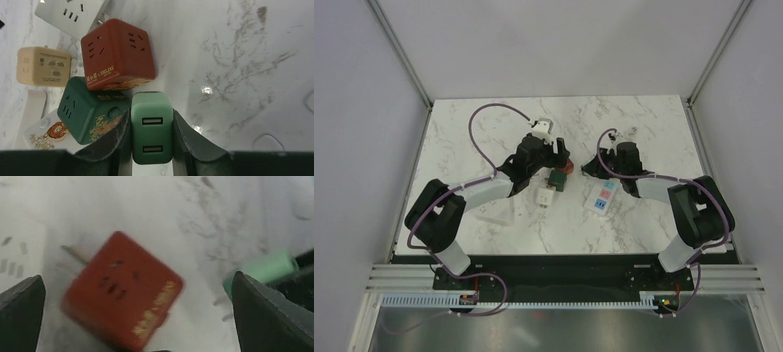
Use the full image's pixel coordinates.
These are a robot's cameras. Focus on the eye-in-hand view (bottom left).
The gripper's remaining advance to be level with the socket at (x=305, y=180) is 17 cm.
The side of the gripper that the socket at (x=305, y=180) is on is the right.
